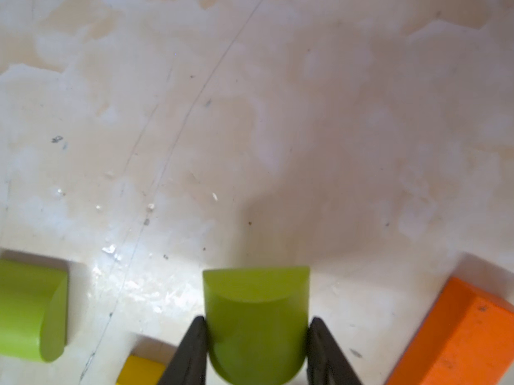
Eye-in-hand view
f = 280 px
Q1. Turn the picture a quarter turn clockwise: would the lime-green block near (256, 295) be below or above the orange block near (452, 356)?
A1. Above.

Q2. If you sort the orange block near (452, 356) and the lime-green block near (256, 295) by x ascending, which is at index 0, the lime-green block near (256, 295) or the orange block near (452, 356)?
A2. The lime-green block.

